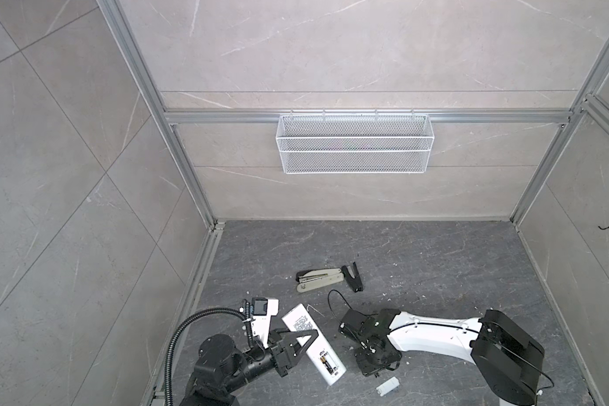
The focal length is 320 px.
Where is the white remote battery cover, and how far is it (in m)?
(389, 385), 0.846 m
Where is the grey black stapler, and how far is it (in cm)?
(308, 279), 103.0 cm
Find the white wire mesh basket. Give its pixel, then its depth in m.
(304, 148), 0.898 m
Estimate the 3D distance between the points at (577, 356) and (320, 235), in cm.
89.6
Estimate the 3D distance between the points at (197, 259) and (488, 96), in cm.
110.3
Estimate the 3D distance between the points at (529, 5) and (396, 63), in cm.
32.2
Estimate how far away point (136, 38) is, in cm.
79.1
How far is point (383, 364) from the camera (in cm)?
75.4
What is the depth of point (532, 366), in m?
0.493
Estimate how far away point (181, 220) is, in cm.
107.0
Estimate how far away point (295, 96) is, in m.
0.900
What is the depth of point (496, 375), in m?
0.481
